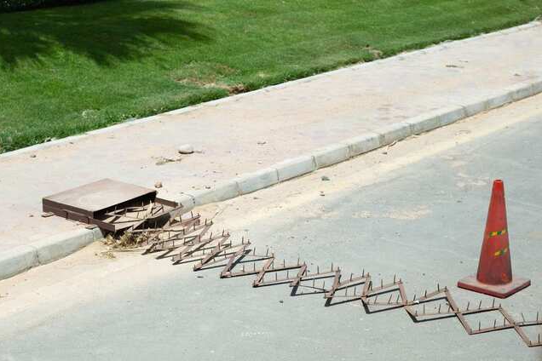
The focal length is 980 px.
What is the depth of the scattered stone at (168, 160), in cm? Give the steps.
Edges: (155, 162), (182, 157)
True span: about 27.8 cm
Apparent span = sqrt((182 - 155)^2 + (162 - 157)^2) = 27 px
Depth = focal length * true span / apparent span = 980 * 27.8 / 27 = 1009.0 cm
